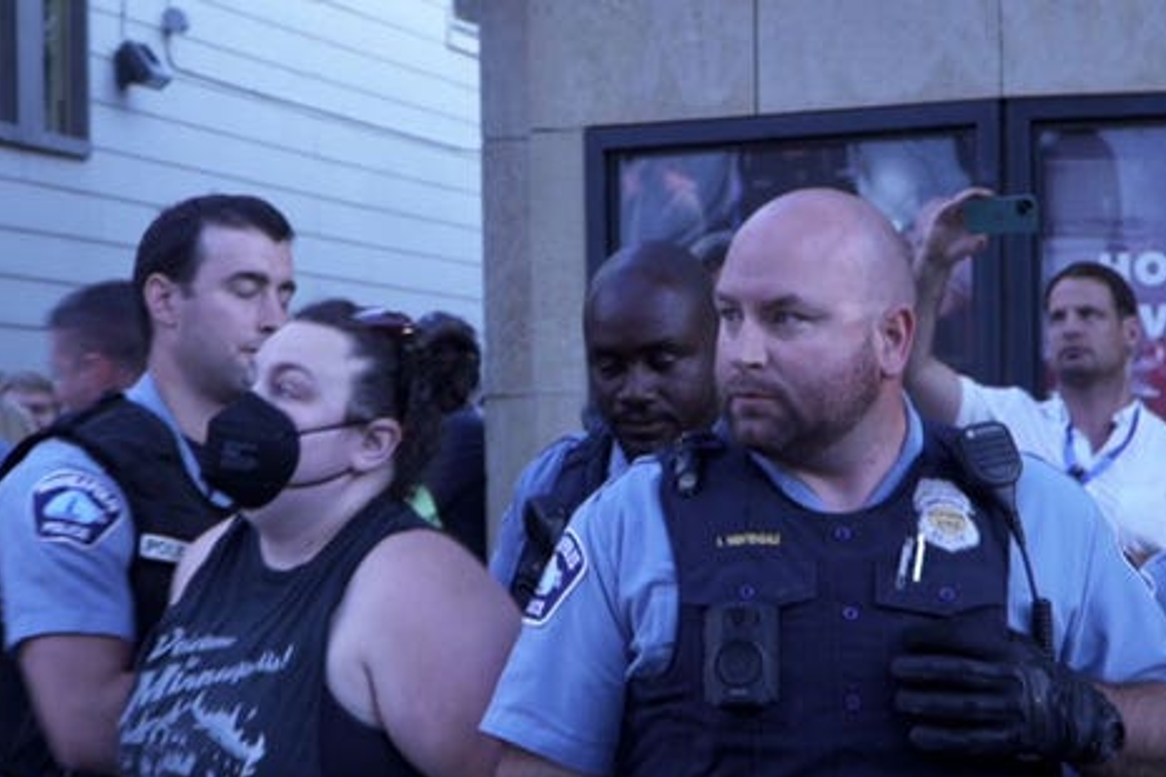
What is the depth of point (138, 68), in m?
13.922
